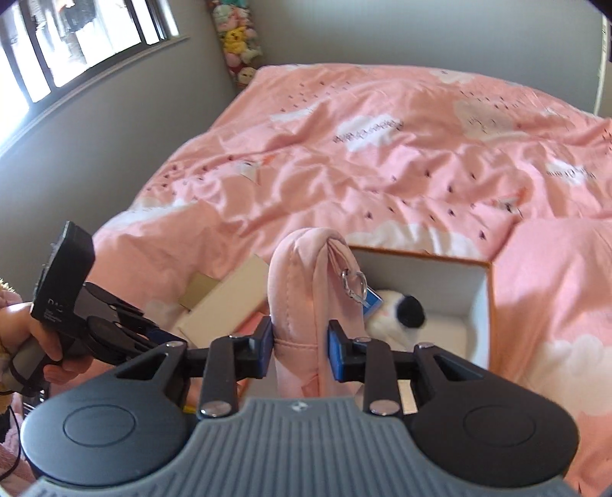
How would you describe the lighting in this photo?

The scene is lit by soft daylight, with a bright window at the upper left.

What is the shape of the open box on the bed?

Rectangular

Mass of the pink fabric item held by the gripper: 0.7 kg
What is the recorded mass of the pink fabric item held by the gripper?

The recorded mass of the pink fabric item is 0.7 kg.

Distance from camera to the soft pink fabric pouch seen at x=306, y=306: does it exceed 71 millimetres? Answer yes or no.

Yes.

the depth at the spot at pixel x=269, y=29? Use a full sentence.

The range from the camera to the spot at pixel x=269, y=29 is 1521 millimetres.

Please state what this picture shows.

A dark gripper holds a soft pink fabric item above a box of objects on a bed with pink patterned bedding, while a hand holds another black device at the left.

